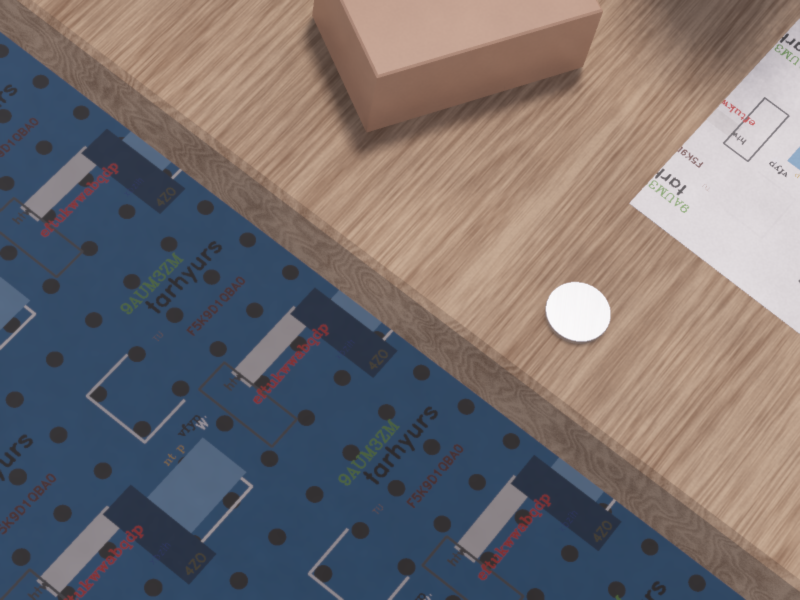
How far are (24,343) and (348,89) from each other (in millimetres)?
851

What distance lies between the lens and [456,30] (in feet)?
1.826

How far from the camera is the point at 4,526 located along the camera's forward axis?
1325mm

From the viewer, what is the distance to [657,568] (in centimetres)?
136.6

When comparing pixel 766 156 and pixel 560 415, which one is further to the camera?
pixel 766 156

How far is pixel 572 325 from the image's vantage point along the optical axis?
1.811 feet

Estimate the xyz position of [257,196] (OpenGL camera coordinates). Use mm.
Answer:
(-42, 30, -572)

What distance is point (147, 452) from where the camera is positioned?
1360 mm

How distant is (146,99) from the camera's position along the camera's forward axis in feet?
1.884

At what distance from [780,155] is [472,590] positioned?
79.7 centimetres

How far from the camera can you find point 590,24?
1.871 ft

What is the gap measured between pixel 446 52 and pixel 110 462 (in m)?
0.849

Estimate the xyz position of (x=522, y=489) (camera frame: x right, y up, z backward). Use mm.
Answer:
(86, -134, -1380)

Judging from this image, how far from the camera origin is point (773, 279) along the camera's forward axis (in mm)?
568

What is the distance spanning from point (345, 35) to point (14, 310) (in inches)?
34.50

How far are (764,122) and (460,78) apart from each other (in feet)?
0.316

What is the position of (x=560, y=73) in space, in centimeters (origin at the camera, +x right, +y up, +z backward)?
(4.8, 6.8, -59.0)

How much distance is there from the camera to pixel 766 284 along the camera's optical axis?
567 mm

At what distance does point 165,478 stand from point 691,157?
0.826 meters
